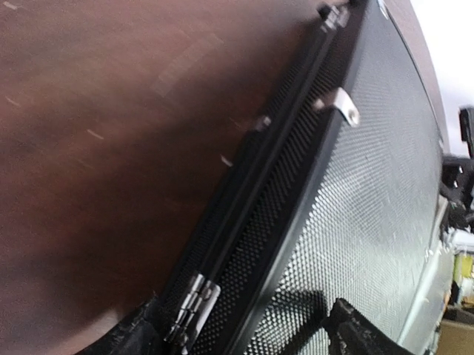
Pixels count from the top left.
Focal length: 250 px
Prompt: how much distance between gripper fingers and the small hinge at 201,293
Measure in cm.
Response: about 2.4 centimetres

